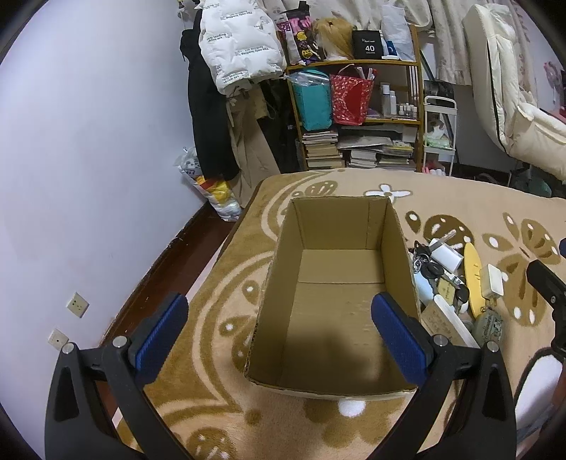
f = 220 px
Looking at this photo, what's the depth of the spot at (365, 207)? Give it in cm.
29 cm

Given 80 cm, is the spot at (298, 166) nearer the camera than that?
Nope

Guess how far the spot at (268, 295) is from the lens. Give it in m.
0.22 m

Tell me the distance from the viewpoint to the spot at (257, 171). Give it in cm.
118 cm

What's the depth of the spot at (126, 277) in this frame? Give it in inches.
33 in

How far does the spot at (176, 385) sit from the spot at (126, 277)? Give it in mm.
846 mm

